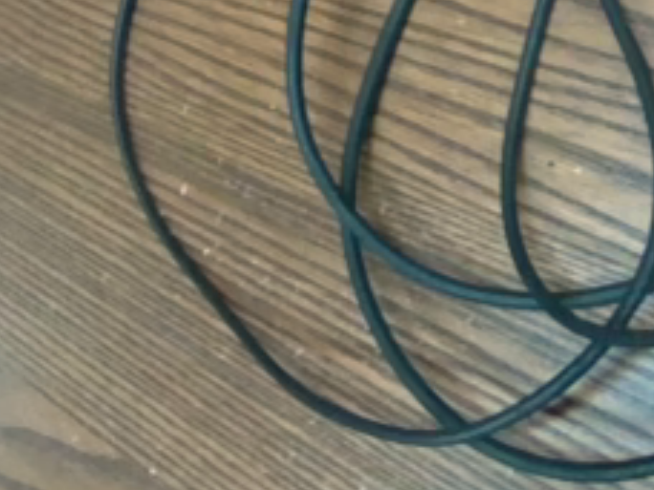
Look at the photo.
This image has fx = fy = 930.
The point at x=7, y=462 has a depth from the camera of 29.6 centimeters.
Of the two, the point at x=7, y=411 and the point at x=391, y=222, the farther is the point at x=7, y=411.
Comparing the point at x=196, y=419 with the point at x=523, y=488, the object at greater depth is the point at x=196, y=419.
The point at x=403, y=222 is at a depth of 22.7 centimeters.
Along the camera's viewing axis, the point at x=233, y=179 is 25.6 centimeters out.
